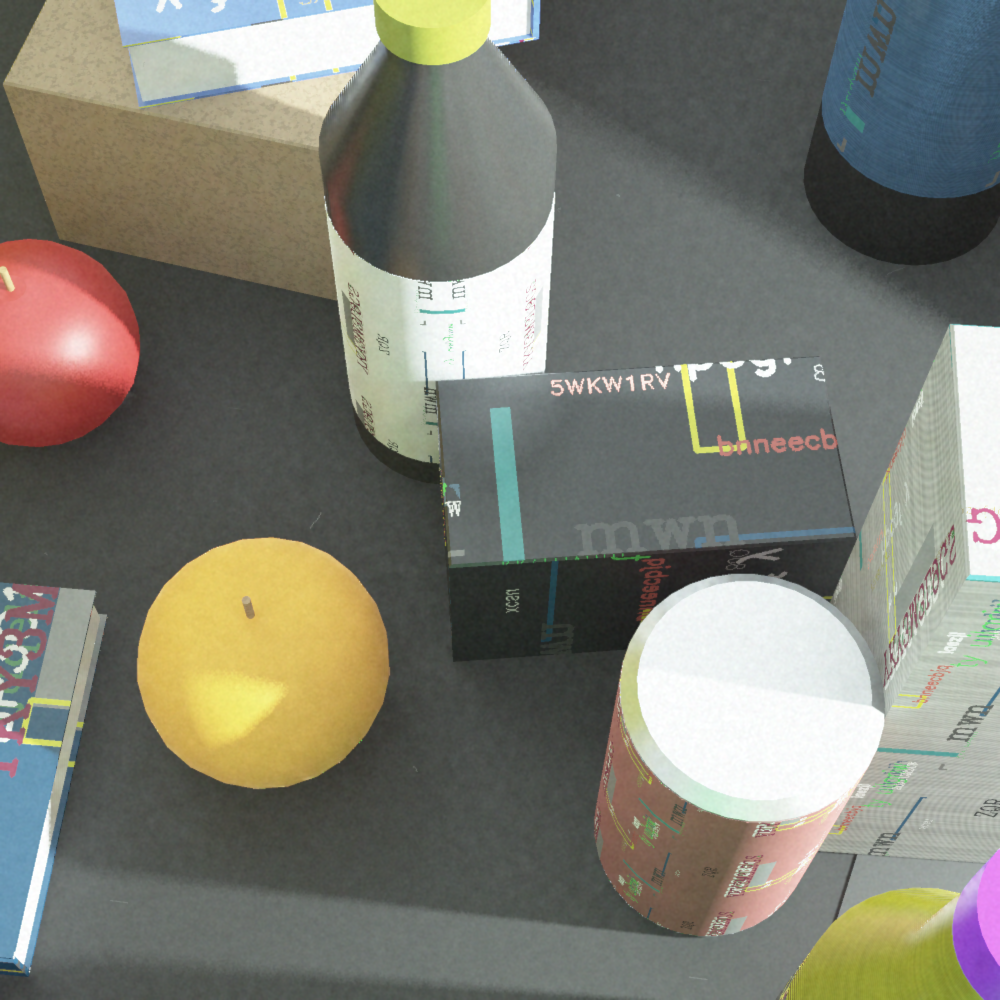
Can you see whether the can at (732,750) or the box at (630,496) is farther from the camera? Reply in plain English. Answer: The box, by depth.
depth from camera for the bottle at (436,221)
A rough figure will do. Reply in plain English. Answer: Somewhere near 459mm.
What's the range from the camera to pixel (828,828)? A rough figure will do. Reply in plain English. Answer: Roughly 446mm.
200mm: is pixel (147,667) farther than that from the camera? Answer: yes
